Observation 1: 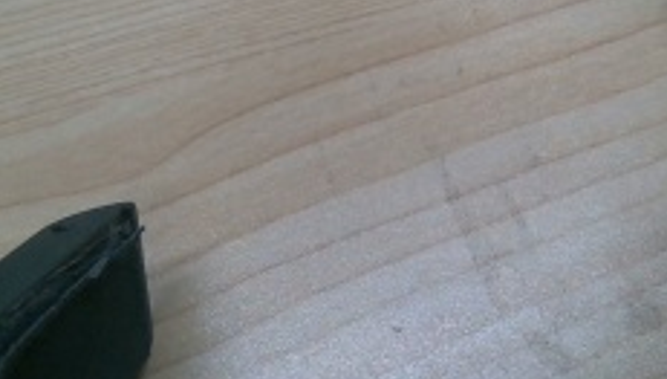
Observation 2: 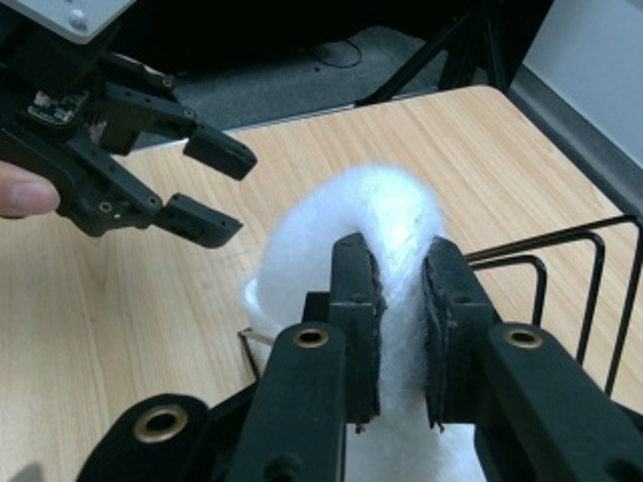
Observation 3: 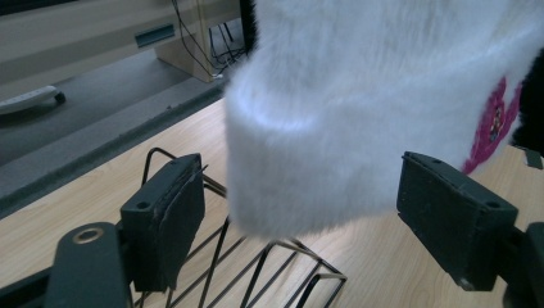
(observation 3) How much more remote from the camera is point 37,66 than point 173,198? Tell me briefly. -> 100 centimeters behind.
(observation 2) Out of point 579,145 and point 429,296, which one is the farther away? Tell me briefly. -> point 579,145
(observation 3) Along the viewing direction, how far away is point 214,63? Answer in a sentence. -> That's 192 centimeters.
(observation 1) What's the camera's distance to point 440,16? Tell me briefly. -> Estimated at 13 centimeters.
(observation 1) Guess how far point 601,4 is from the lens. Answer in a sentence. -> Its depth is about 12 centimeters.
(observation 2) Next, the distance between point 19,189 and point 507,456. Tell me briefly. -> Estimated: 21 centimeters.
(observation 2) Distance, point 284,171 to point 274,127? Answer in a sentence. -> I'd say 6 centimeters.
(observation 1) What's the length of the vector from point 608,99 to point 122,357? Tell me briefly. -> 9 centimeters
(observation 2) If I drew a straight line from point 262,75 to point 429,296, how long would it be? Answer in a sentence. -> They're about 159 centimeters apart.
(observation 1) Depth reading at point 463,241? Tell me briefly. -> About 11 centimeters from the camera.
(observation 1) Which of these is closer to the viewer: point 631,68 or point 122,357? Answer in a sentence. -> The nearer one is point 122,357.
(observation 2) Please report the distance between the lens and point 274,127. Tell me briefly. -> 46 centimeters.
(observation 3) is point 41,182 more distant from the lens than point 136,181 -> yep
